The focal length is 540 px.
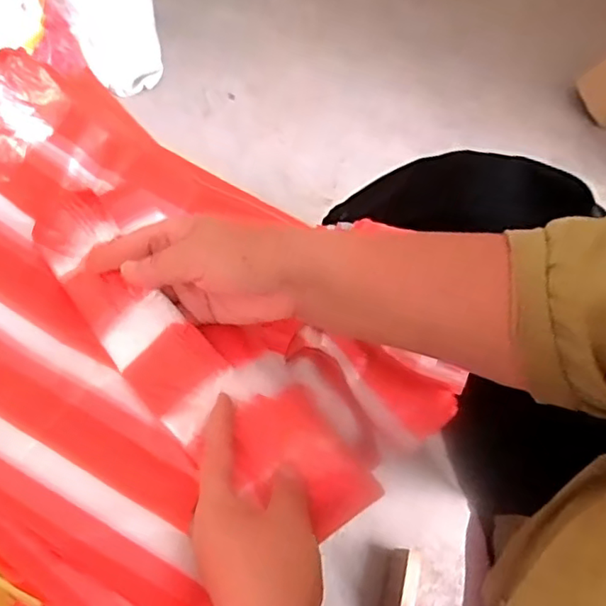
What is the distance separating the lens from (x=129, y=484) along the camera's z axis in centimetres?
33.4

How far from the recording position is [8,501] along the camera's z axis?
0.30 m

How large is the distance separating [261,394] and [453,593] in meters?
0.61

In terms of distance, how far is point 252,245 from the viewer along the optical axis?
34.2cm

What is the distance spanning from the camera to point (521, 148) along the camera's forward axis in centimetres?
149.5

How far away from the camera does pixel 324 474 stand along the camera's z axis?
0.35 metres

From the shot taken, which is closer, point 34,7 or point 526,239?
point 526,239

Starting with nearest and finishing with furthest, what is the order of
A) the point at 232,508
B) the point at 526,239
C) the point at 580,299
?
1. the point at 232,508
2. the point at 580,299
3. the point at 526,239

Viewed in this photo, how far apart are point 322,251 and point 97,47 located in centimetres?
114.1

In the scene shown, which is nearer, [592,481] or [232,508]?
[232,508]

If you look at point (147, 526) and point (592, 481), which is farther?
point (592, 481)

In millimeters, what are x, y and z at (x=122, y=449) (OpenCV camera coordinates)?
(-124, 102, 346)

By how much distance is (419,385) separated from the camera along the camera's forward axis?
0.45 metres

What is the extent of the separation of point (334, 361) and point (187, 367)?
12.6 cm

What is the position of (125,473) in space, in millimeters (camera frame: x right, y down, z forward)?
(-120, 116, 337)

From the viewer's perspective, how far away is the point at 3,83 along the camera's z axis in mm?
428

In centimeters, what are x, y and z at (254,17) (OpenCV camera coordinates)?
(-15.0, -72.3, 154.6)

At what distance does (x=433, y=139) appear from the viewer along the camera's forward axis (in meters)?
1.45

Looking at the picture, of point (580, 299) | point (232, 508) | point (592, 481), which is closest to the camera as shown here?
point (232, 508)

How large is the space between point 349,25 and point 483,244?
142.6 cm

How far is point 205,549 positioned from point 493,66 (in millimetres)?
1648

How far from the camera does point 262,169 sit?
4.088 feet

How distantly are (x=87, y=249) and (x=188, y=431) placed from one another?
0.16m
